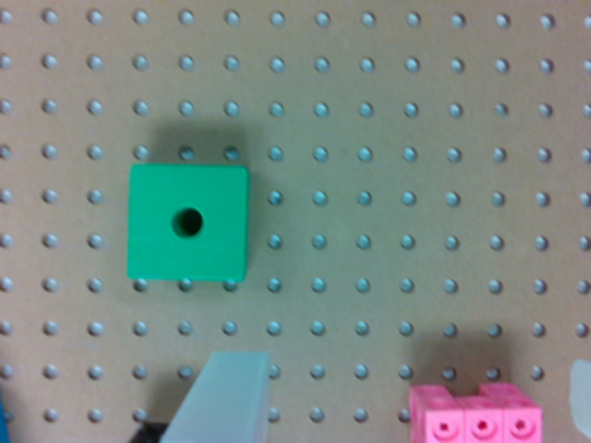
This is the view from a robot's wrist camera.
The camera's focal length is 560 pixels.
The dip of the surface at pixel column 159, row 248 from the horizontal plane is 2°.
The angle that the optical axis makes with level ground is 88°.
